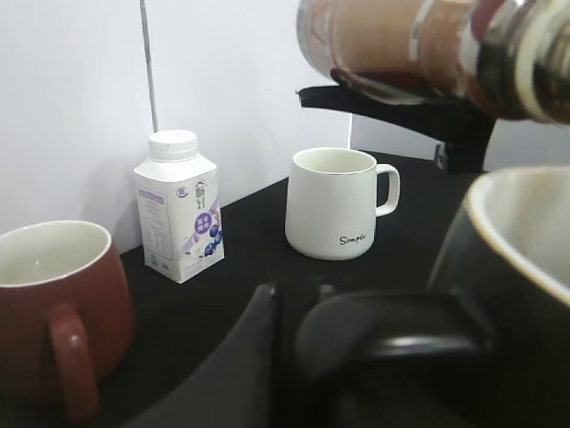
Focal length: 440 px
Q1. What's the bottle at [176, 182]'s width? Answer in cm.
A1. Best guess: 6.8 centimetres.

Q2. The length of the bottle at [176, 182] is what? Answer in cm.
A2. Somewhere around 12.9 centimetres.

